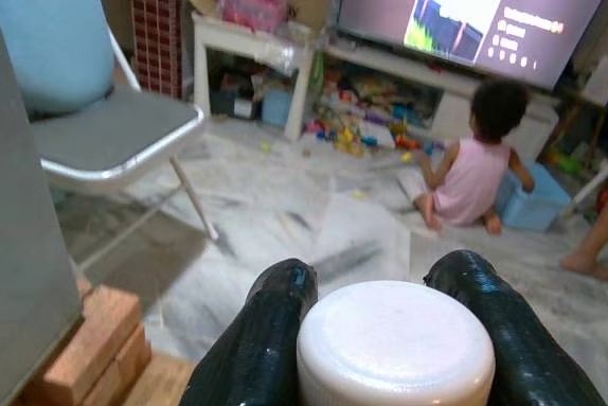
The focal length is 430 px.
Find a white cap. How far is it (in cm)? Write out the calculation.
Pixel: (396, 359)
Edges: (301, 387), (489, 387)
Size in the image = 489 - 301 = 188 px
Real size: about 2.7 cm
Distance = focal length * real size / size in the image = 430 * 2.7 / 188 = 6.2 cm
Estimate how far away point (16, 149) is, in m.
0.517
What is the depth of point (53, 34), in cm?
84.1
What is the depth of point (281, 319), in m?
0.071
